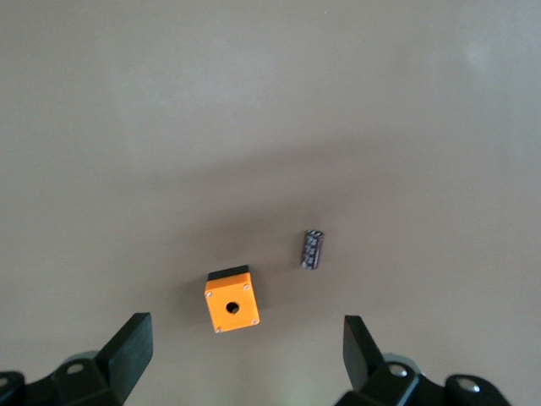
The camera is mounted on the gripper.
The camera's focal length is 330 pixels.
From the lens, point (63, 346) is about 57 centimeters away.
The camera depth at point (484, 318) is 66 centimeters.
Weighing point (139, 105) against point (378, 375) for camera distance, the nearer is point (378, 375).
Of the two, point (143, 356) and point (140, 271), the one nearest the camera is point (143, 356).
